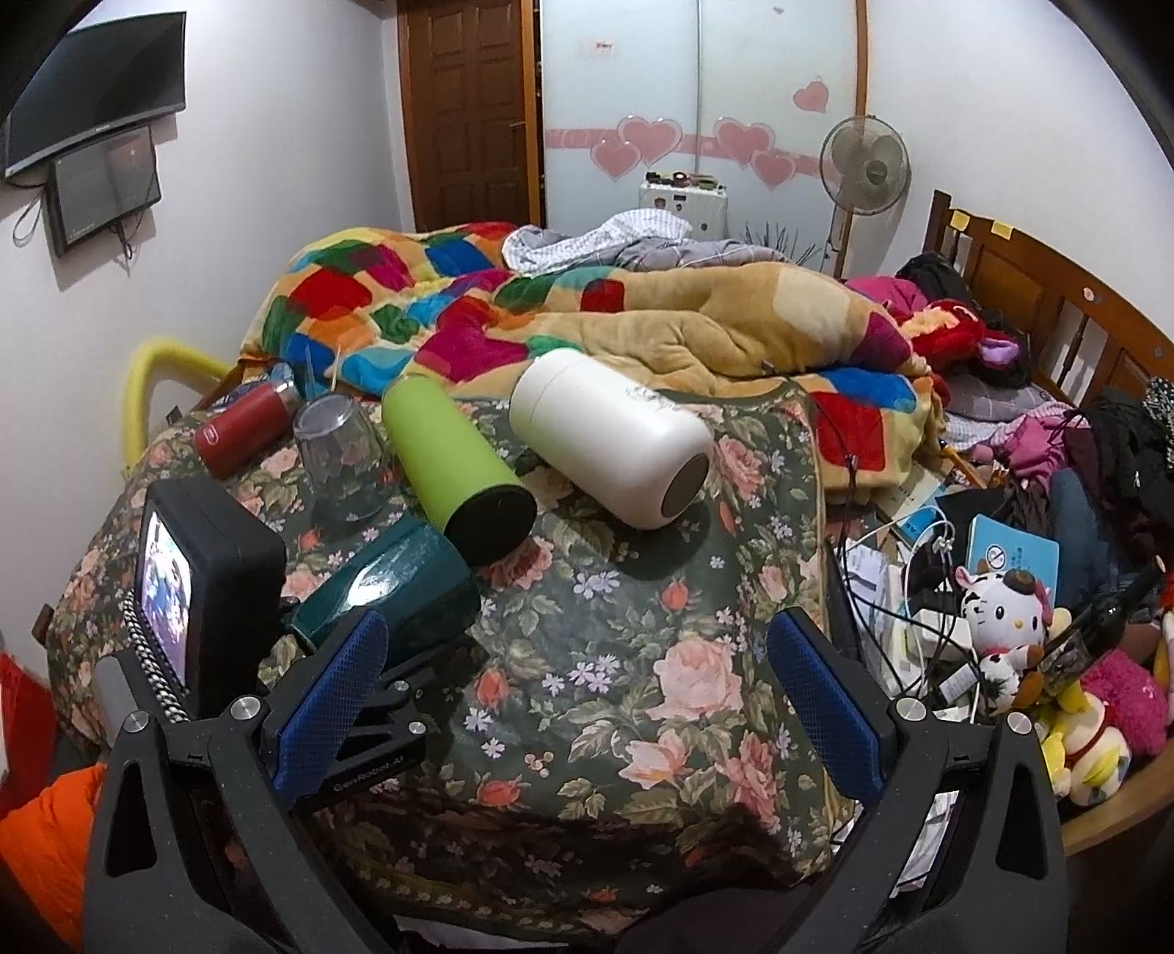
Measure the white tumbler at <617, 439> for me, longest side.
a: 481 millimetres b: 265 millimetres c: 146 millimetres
c
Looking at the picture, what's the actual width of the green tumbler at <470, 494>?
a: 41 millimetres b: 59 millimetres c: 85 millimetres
b
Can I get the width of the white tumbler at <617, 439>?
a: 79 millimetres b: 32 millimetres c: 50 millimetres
a
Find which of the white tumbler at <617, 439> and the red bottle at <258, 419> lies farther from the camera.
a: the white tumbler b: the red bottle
b
